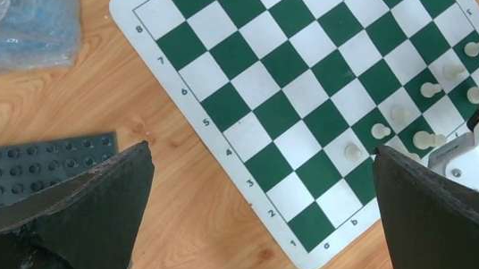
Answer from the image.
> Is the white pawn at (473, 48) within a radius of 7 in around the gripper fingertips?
no
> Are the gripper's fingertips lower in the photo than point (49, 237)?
no
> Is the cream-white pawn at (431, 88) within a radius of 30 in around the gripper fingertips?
yes
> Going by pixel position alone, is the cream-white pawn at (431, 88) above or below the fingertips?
above
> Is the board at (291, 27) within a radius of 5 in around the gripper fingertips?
no
